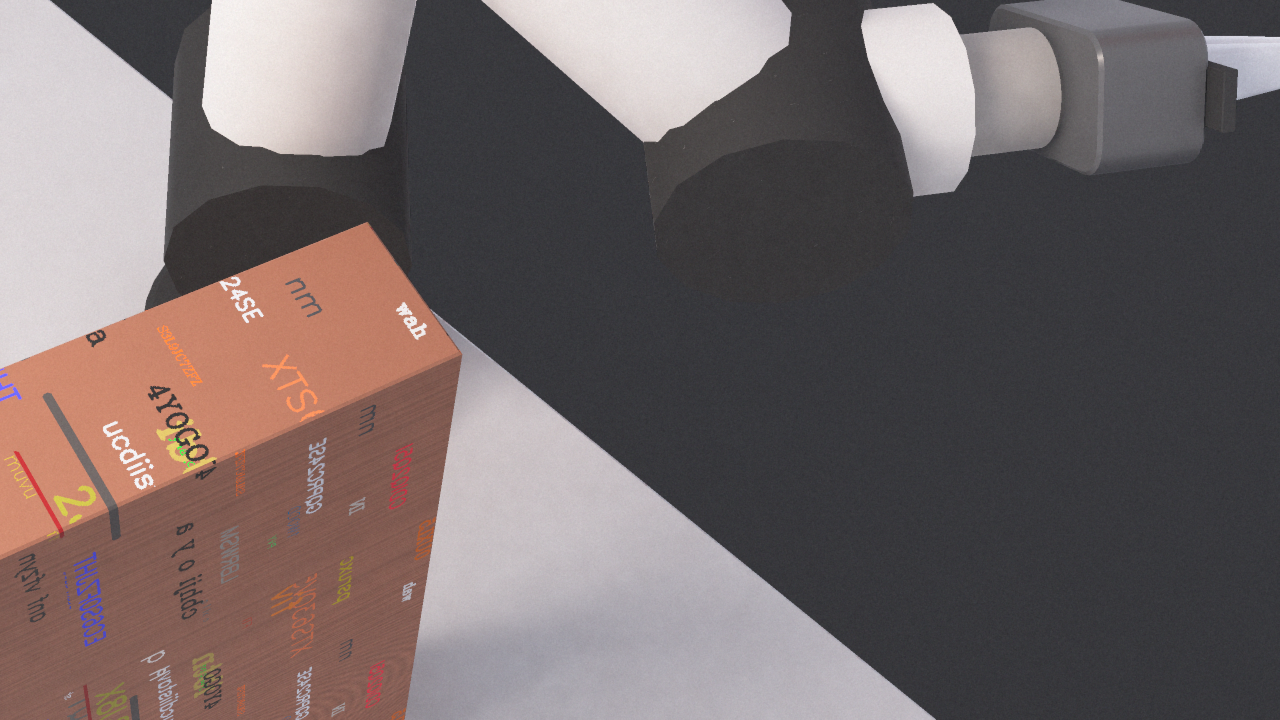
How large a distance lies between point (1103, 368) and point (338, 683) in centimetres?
160.6

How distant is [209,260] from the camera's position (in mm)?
761

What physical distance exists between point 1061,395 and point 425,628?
1.417 m

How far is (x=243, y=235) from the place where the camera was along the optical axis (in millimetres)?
750

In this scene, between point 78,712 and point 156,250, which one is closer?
point 78,712

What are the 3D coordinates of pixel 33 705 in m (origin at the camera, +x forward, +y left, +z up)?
(0.576, 0.180, -0.103)

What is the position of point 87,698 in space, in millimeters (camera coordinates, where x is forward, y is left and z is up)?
(593, 169, -104)

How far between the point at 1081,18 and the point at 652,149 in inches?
7.03

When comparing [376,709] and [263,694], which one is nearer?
[263,694]

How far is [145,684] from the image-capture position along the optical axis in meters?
0.609

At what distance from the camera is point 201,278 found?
76.9 centimetres

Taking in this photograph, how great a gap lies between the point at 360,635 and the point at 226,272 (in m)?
0.172

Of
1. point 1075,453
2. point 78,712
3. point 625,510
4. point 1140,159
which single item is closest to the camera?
point 78,712

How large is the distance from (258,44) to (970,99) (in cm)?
26.1

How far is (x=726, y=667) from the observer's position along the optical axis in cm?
85.7

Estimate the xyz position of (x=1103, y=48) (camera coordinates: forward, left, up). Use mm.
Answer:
(718, -172, 115)

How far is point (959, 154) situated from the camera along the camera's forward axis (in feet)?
2.392

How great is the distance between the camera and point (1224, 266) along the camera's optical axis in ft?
7.530

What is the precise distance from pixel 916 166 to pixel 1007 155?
1659 mm

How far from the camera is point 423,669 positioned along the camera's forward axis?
0.832 meters

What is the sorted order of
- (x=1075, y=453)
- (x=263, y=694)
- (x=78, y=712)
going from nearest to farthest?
(x=78, y=712), (x=263, y=694), (x=1075, y=453)

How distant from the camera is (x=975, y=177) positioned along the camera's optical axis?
2.311m

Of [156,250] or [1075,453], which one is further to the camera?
[1075,453]
